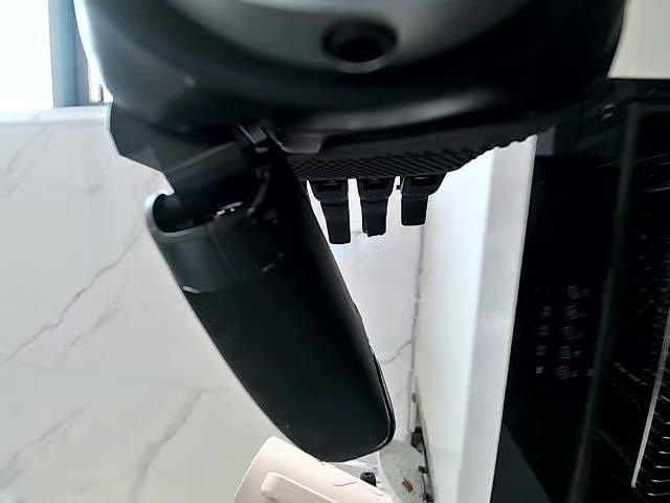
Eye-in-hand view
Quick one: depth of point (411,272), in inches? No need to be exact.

33

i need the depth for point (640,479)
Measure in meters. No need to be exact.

0.38

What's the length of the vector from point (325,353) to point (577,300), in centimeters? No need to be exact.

40

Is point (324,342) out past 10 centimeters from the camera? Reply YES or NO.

NO

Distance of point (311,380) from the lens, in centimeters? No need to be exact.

8

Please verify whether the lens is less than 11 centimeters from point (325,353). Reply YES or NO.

YES

